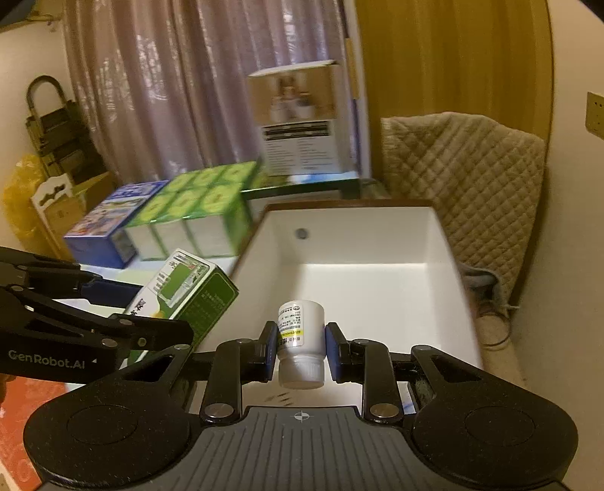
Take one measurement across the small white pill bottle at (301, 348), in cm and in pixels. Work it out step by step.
Physical size: about 4.0 cm
Edges: (300, 300), (302, 389)
Apparent size = sqrt((302 - 300)^2 + (389 - 300)^2) = 89 px
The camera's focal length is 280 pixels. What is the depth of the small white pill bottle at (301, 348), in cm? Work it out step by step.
Distance from the camera = focal length * physical size / apparent size = 280 * 4.0 / 89 = 12.6 cm
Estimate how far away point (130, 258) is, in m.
0.573
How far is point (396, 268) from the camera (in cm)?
43.1
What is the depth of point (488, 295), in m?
0.651
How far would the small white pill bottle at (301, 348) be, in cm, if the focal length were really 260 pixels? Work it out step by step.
Distance from the camera = focal length * physical size / apparent size = 260 * 4.0 / 89 = 11.7 cm
